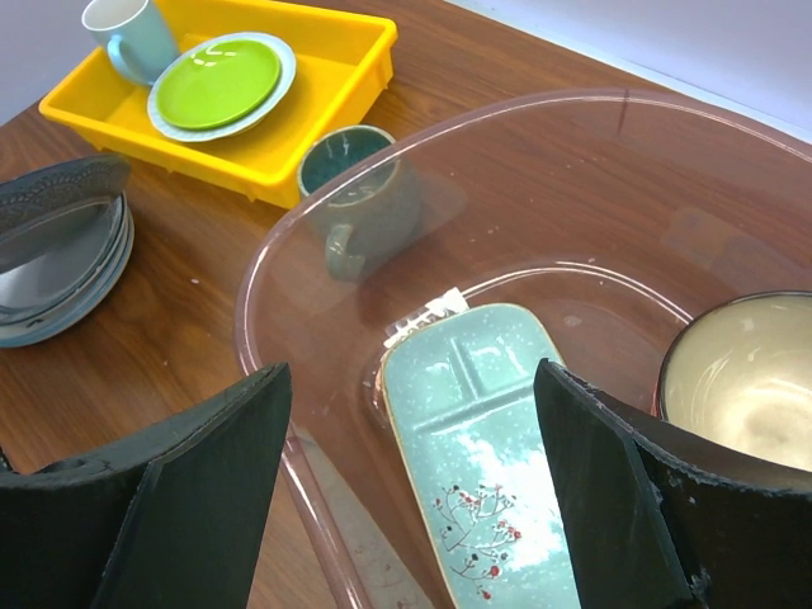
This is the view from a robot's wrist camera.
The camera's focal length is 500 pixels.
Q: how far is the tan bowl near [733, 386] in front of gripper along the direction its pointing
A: Roughly 0.068 metres.
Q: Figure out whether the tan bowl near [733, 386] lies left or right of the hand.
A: Right.
